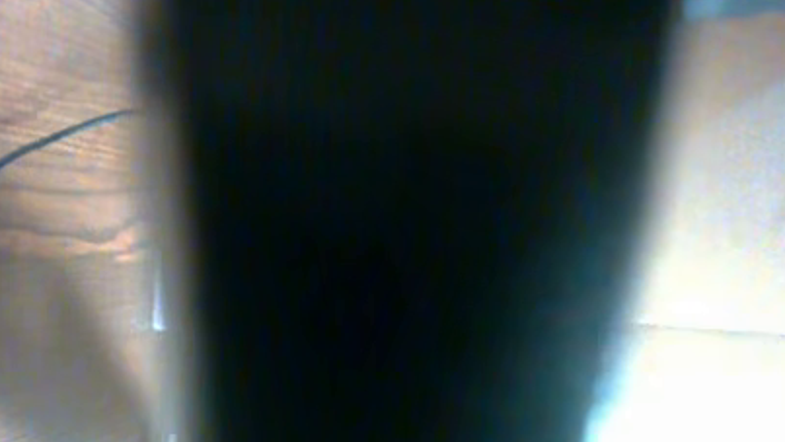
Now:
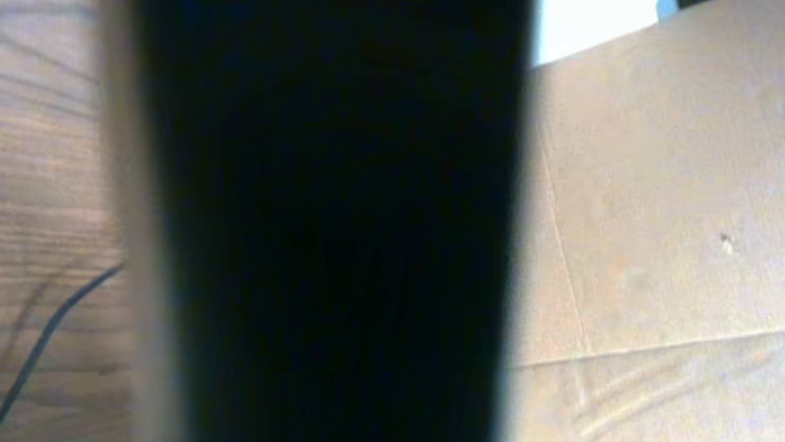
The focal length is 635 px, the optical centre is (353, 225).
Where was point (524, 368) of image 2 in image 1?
hidden
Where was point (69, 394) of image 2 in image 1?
out of view
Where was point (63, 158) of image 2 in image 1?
out of view
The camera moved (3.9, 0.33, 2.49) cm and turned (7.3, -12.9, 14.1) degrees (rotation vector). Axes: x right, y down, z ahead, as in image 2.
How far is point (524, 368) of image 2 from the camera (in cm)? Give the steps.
Same point in image 1: hidden, so can't triangulate
Depth by eye ≈ 88.4 cm
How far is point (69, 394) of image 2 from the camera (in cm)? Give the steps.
Same point in image 1: out of view, so can't triangulate
Depth by eye ≈ 38.7 cm
